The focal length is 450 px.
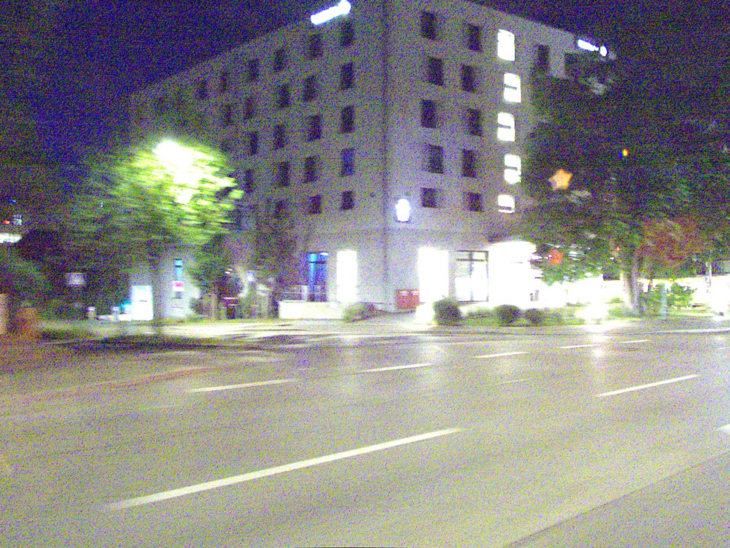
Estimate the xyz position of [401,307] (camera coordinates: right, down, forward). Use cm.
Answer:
(228, 201, 2826)

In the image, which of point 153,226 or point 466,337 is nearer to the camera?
point 466,337

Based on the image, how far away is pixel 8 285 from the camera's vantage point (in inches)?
701

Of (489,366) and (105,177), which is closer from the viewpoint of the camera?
(489,366)

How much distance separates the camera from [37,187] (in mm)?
9106

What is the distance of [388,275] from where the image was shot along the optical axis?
28663 mm

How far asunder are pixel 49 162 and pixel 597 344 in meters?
14.1

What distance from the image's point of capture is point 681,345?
11.4 m

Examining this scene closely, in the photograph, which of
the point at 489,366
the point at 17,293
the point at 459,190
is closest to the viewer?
the point at 489,366

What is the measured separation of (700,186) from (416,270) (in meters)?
15.1

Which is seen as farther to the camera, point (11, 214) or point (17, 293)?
point (17, 293)

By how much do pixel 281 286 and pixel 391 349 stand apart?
70.0 feet

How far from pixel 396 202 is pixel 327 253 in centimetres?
608

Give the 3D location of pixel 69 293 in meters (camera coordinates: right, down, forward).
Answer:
(-30.69, 1.92, 45.79)

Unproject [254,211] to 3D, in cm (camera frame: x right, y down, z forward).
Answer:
(-748, -402, 3008)

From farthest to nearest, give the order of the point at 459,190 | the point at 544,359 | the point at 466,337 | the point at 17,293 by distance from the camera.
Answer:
the point at 459,190, the point at 17,293, the point at 466,337, the point at 544,359

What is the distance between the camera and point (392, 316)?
24208mm

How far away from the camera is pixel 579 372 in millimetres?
7685

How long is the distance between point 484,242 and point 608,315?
12.7m

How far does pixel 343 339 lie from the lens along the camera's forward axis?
44.9 ft

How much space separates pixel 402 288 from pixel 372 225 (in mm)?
4385

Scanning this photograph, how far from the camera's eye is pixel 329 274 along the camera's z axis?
1227 inches

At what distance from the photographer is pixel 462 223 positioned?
3102 cm
